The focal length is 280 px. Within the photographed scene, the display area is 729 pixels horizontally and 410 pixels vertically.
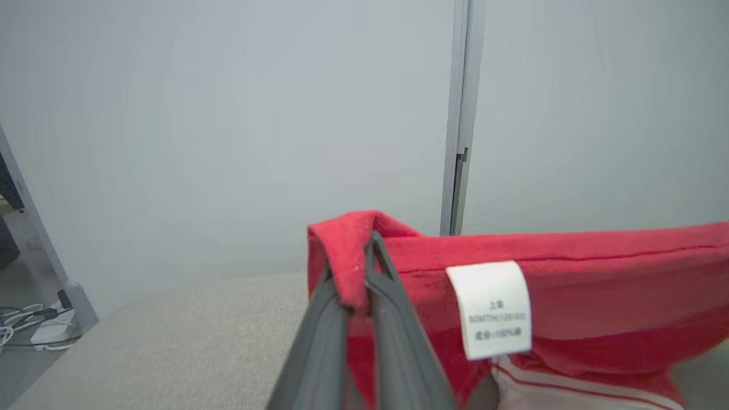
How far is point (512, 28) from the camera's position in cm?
61.3

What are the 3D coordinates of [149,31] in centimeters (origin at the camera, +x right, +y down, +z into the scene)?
(-41.5, -35.5, 51.5)

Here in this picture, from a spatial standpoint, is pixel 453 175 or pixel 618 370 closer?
pixel 618 370

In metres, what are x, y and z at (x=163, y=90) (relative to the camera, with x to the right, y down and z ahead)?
(-0.413, -0.258, 0.558)

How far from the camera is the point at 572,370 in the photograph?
23.5 centimetres

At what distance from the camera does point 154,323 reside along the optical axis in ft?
1.168

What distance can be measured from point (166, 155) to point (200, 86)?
17.0 cm

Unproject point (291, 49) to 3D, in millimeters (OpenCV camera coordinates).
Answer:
(-150, -341, 567)

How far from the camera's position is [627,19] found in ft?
2.049

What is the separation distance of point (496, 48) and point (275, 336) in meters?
0.724

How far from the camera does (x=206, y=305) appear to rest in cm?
38.5

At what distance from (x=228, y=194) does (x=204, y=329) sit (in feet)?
1.298

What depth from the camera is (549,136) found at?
71.3 centimetres

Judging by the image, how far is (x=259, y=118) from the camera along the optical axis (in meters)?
0.607

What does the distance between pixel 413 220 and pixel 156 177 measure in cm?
62.2

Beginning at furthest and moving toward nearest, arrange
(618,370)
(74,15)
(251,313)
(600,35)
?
(600,35) → (74,15) → (251,313) → (618,370)

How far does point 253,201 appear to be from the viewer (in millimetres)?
672

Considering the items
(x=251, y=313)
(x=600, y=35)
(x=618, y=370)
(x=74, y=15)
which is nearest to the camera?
(x=618, y=370)

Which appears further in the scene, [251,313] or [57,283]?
[57,283]

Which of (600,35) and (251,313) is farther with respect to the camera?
(600,35)

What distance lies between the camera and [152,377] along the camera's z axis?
0.273 meters

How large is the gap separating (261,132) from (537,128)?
2.213ft

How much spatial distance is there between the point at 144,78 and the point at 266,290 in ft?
1.658
